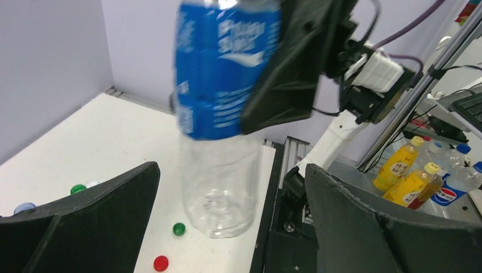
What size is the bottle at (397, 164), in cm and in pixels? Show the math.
True size ≈ 21.4 cm
Edges: (377, 188), (421, 138)
Size in pixels = sqrt((421 - 377)^2 + (188 - 138)^2) = 67 px
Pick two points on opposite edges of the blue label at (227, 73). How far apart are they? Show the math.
True size ≈ 4.5 cm
Edges: (175, 70), (258, 76)
Size in pixels = sqrt((258 - 175)^2 + (76 - 70)^2) = 83 px
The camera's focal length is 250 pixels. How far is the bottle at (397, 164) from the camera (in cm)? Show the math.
Depth = focal length * true size / size in pixels = 250 * 21.4 / 67 = 79.9 cm
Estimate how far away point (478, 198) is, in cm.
205.2
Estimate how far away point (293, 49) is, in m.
0.153
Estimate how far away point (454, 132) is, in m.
1.201
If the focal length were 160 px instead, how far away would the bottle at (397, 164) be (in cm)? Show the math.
Depth = focal length * true size / size in pixels = 160 * 21.4 / 67 = 51.1 cm
